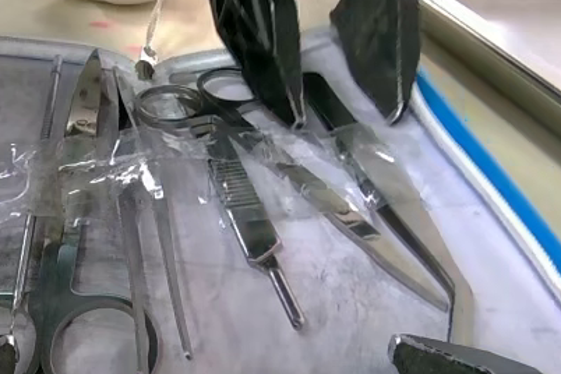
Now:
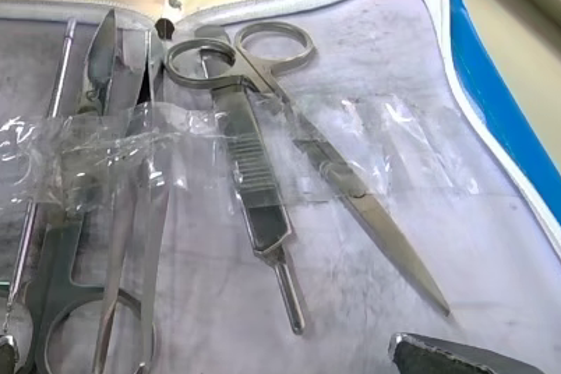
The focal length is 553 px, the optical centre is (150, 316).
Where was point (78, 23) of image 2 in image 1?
[64, 61]
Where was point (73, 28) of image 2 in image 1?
[59, 64]
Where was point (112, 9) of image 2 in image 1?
[95, 49]
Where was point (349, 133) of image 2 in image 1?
[324, 162]
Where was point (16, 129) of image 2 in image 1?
[10, 149]
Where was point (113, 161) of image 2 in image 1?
[108, 178]
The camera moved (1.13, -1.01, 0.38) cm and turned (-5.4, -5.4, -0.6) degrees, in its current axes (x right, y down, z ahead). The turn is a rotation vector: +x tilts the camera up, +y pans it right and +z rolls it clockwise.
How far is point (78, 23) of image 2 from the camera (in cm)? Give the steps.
In image 1: (64, 61)
Lens distortion: small
Corrected for the turn = (64, 61) rotated by (5.4, 5.4, 0.6) degrees = (117, -3)
Shift in x = 117 - 78 = 39 px
Pixels from centre = 117 - 150 = -33 px
Depth = (focal length * move right - pixels from centre * move ahead) / shift = (553 * 1.13 - (-33) * 0.38) / 39 = (624.89 - (-12.54)) / 39 = 637.43 / 39 = 16.3 cm
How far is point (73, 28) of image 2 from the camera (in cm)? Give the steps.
In image 1: (59, 64)
Lens distortion: small
Corrected for the turn = (59, 64) rotated by (5.4, 5.4, 0.6) degrees = (112, 1)
Shift in x = 112 - 73 = 39 px
Pixels from centre = 112 - 150 = -38 px
Depth = (focal length * move right - pixels from centre * move ahead) / shift = (553 * 1.13 - (-38) * 0.38) / 39 = (624.89 - (-14.44)) / 39 = 639.33 / 39 = 16.4 cm
